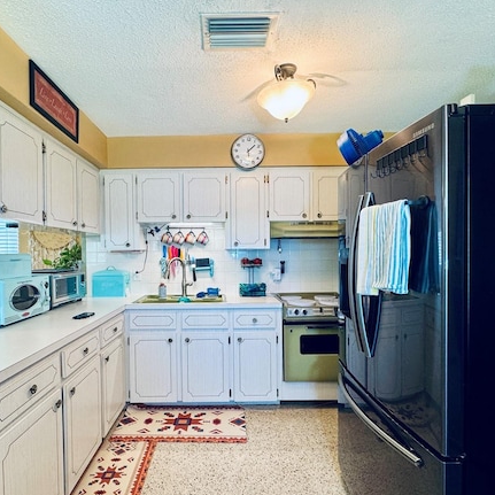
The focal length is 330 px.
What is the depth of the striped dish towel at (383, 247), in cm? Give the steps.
Opposite edges: (399, 199), (397, 294)
Physical size ~ 34.2 cm
Size in pixels = sqrt((399 - 397)**2 + (294 - 199)**2) = 95 px
Distance from the camera = focal length * physical size / size in pixels = 330 * 34.2 / 95 = 118.8 cm
